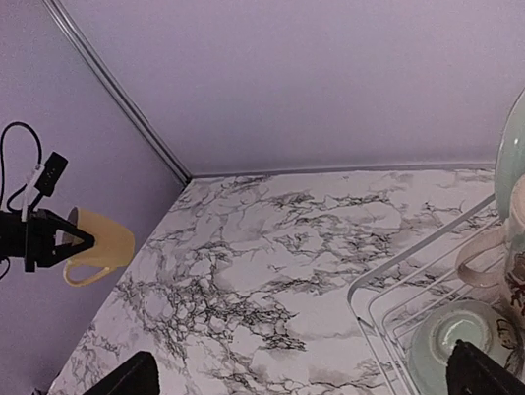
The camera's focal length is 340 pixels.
Question: Rotate the picture 90 degrees clockwise: which edge, top or bottom, is the pale-green bowl @ x=432, y=369 now closer to?
Answer: bottom

Question: Suppose a robot drags the pale-green bowl @ x=432, y=369 a little to the right. Relative to the image, is that away from the centre or toward the centre?
Answer: away from the centre

